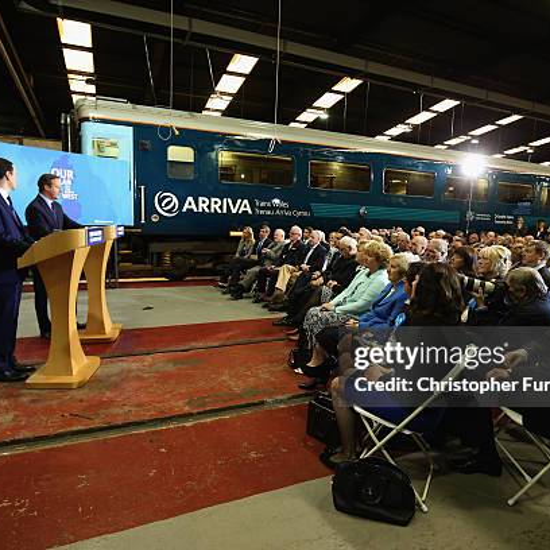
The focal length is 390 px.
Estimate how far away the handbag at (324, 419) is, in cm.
244.3
